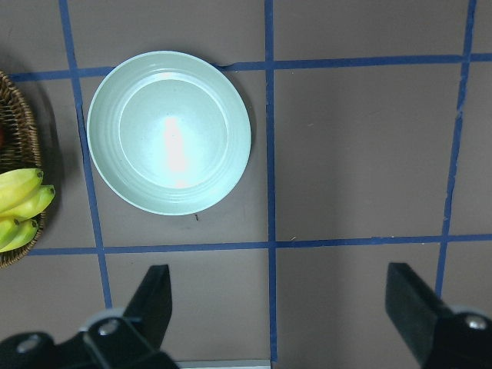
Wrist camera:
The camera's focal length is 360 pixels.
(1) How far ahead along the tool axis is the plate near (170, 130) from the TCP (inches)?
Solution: approximately 11.9 in
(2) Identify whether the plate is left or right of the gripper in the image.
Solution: left
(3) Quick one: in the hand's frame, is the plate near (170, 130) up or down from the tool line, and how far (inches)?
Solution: up 1.7 in
